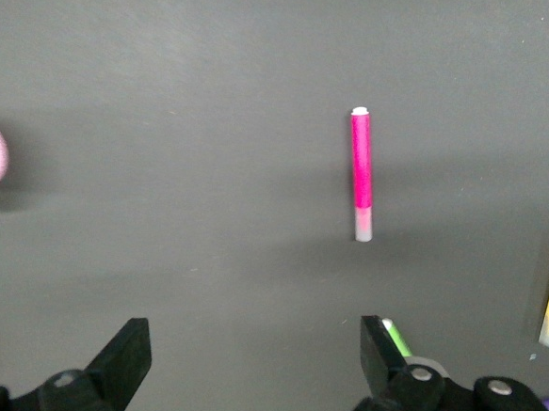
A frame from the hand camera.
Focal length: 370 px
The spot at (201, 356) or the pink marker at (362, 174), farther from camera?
the spot at (201, 356)
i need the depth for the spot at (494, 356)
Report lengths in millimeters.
417 mm
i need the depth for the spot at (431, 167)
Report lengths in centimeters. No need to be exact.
36 cm
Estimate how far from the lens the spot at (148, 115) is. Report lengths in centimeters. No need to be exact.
34 cm
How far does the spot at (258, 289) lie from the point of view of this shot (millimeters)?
394 mm
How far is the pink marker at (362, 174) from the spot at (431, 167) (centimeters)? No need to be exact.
7 cm
